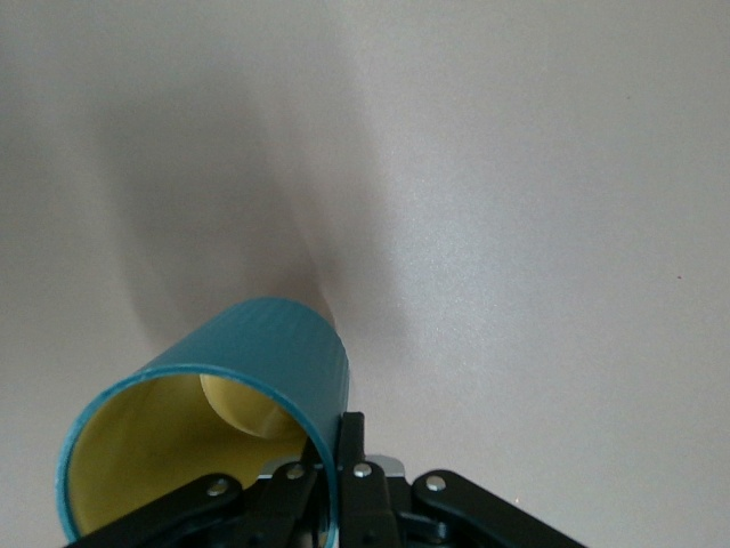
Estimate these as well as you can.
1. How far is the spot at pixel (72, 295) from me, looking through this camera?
About 0.230 m.
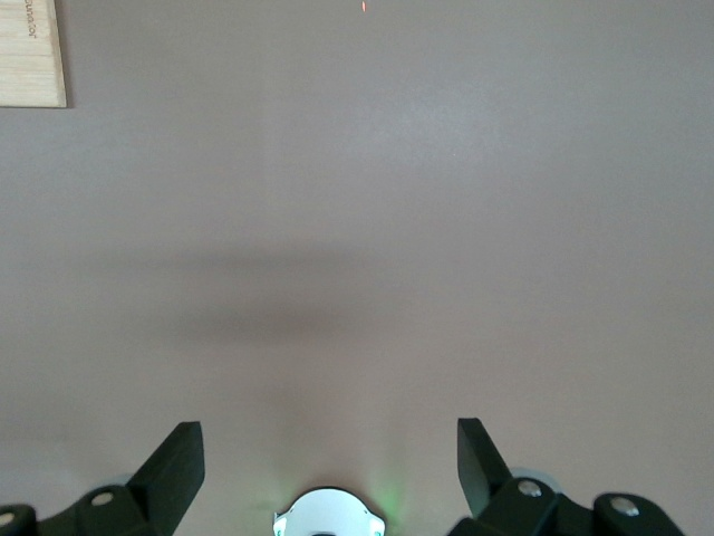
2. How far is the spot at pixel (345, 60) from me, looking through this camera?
About 0.585 m.
